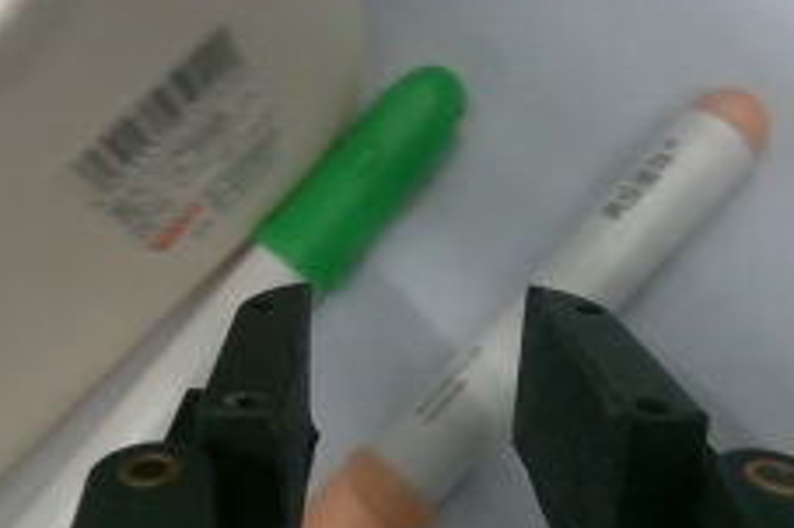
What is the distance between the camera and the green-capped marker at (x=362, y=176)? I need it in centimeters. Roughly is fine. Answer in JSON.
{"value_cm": 14}
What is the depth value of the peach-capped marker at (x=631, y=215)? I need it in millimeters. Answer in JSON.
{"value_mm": 127}
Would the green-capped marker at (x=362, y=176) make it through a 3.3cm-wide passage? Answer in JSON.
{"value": true}
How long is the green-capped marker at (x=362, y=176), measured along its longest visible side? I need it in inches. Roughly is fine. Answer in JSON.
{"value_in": 2}
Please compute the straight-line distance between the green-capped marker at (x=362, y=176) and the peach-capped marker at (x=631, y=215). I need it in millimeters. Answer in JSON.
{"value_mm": 46}
